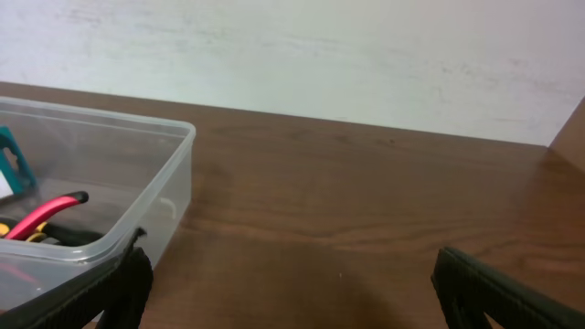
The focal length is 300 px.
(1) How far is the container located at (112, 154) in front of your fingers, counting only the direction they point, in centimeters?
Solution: 23.8 cm
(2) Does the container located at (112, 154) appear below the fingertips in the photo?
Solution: No
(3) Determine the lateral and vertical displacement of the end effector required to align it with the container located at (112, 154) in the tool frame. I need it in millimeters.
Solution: Left by 205 mm and down by 61 mm
